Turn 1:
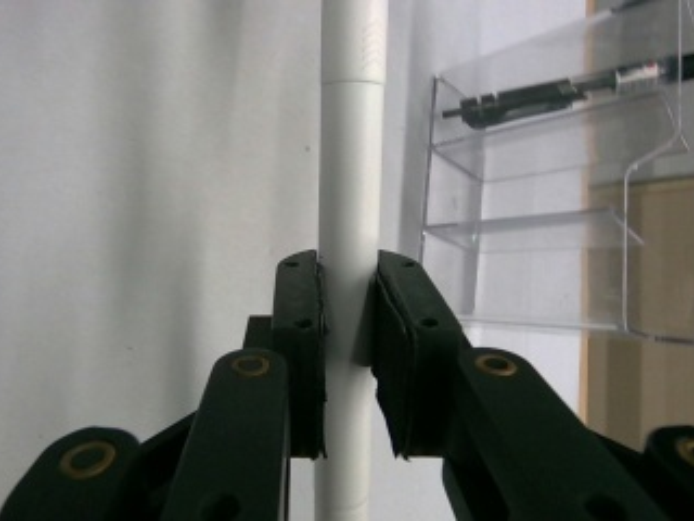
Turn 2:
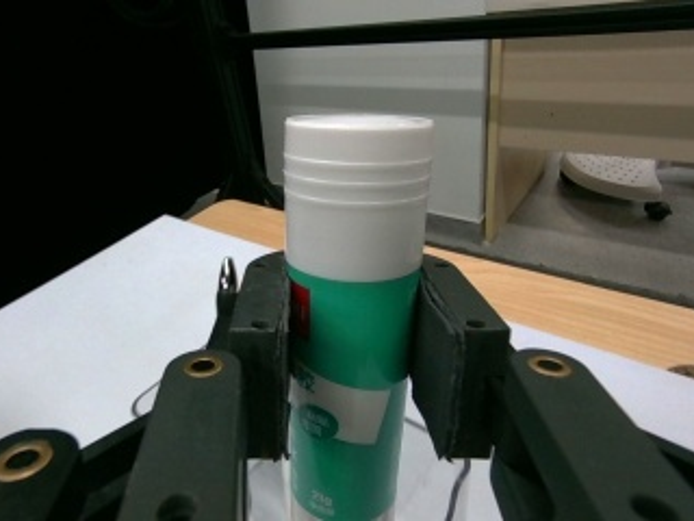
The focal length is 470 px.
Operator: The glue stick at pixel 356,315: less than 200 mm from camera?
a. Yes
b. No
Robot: a
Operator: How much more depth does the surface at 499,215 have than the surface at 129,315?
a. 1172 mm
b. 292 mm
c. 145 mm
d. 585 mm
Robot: a
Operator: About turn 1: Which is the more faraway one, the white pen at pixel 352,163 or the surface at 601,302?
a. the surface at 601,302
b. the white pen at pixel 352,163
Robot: a
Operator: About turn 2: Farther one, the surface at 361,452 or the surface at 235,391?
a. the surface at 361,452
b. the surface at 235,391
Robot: a
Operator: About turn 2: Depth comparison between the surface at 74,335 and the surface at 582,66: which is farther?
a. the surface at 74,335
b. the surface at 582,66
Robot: b
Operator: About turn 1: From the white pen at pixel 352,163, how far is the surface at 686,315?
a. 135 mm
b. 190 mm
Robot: b
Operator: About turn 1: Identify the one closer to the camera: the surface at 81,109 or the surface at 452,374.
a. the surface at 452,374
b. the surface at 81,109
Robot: a
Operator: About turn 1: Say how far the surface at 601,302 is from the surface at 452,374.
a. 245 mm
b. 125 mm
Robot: b
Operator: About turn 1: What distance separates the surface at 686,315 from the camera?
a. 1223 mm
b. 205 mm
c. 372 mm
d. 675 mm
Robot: b
